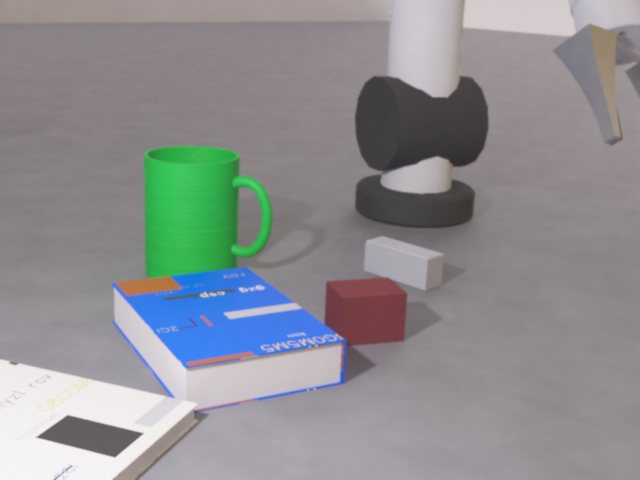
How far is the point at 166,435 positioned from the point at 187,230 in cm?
29.0

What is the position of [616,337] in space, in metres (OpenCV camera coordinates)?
(0.243, 0.080, 0.735)

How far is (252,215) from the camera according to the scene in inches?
41.48

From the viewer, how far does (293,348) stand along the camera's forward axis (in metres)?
0.600

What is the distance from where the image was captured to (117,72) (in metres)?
2.420

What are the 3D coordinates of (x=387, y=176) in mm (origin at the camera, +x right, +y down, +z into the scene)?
(80, -75, 1065)

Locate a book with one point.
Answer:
(226, 338)

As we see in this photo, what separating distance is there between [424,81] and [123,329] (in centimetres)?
48.6

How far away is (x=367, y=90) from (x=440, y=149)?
0.369 feet

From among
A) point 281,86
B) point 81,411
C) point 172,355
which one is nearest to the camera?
point 81,411

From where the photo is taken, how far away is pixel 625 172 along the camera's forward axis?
4.601 ft

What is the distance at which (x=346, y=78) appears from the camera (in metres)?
2.530

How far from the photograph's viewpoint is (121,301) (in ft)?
2.272

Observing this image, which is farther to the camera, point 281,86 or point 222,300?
point 281,86

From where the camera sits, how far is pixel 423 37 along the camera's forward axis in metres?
1.001

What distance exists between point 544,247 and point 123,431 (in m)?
0.589

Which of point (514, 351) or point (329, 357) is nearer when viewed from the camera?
point (329, 357)

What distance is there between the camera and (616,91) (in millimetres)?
2517
